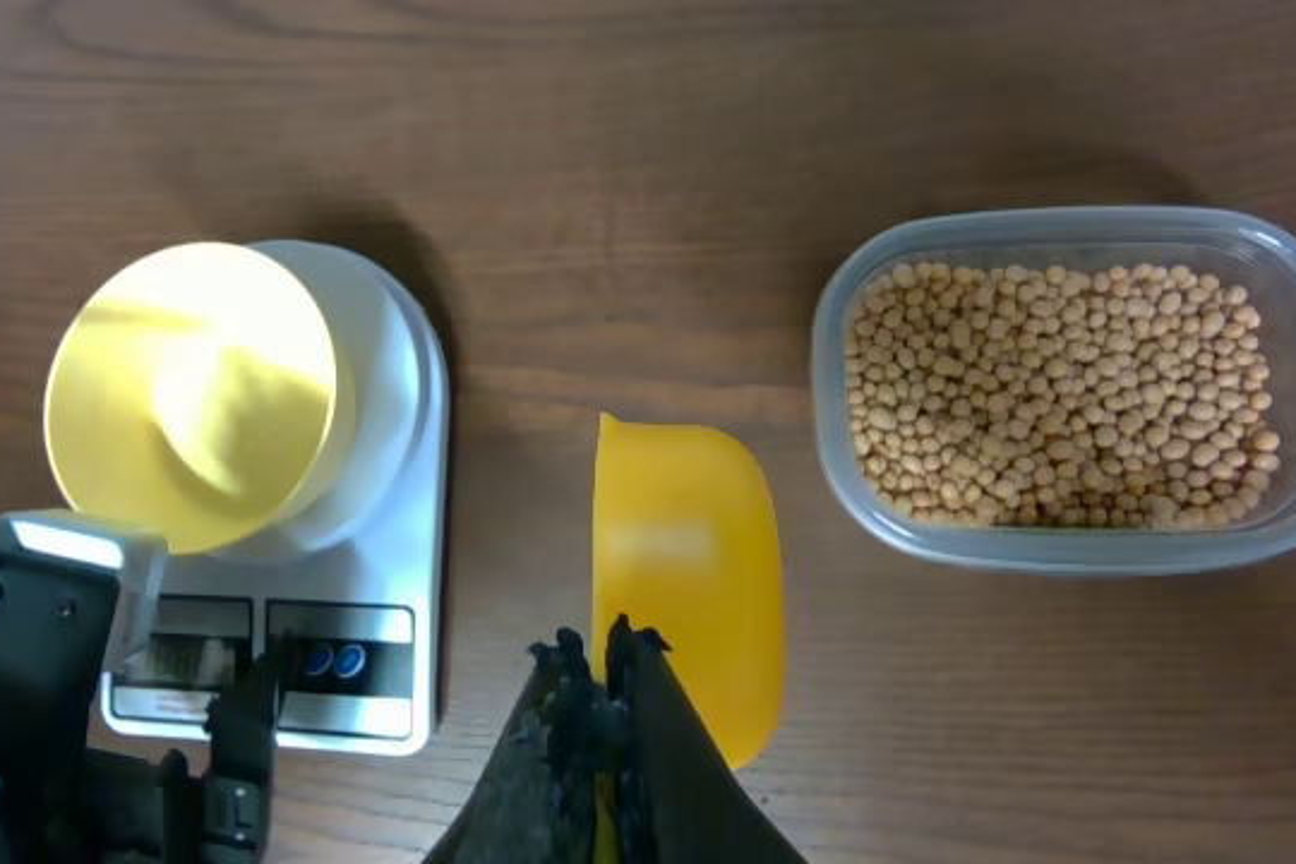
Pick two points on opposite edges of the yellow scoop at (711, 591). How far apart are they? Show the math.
True size ~ 2.8 cm
Opposite edges: (594, 590), (784, 593)
Apparent size = sqrt((784 - 594)**2 + (593 - 590)**2) = 190 px
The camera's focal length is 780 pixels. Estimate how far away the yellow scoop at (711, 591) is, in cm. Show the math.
Depth = focal length * true size / apparent size = 780 * 2.8 / 190 = 11.5 cm
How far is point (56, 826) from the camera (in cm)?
21.7
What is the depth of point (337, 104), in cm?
39.8
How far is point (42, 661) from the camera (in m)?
0.206
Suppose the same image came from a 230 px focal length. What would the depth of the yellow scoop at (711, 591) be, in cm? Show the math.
Depth = focal length * true size / apparent size = 230 * 2.8 / 190 = 3.4 cm
